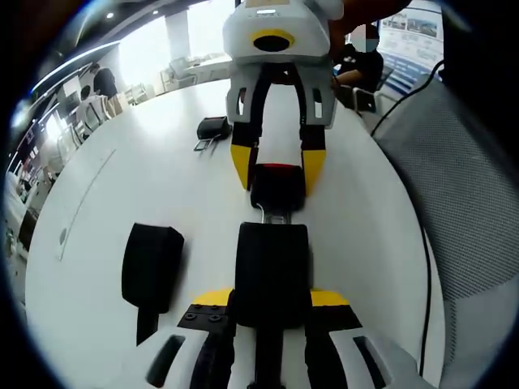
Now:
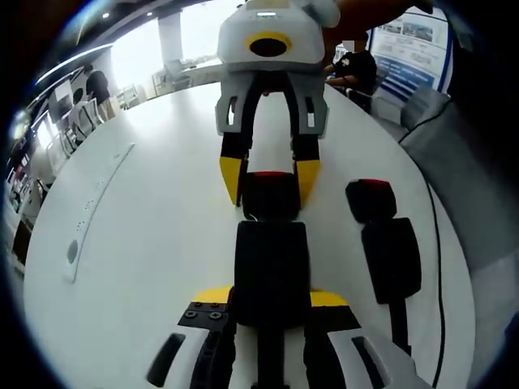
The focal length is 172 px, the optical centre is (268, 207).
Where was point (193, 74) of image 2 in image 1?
[197, 71]
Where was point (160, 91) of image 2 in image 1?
[169, 88]
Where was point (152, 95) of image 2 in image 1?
[161, 91]
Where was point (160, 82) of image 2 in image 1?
[169, 78]
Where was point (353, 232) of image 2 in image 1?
hidden
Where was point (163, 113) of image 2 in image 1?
[146, 116]
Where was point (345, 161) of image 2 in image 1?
[280, 155]
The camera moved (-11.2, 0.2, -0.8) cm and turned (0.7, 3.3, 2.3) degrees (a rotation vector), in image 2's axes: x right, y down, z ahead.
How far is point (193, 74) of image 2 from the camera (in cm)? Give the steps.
Same point in image 1: (197, 71)
Lens distortion: too large to triangulate
Estimated depth ≈ 151.0 cm
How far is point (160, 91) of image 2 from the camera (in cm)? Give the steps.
Same point in image 1: (169, 88)
Lens distortion: too large to triangulate
Estimated depth ≈ 280.3 cm
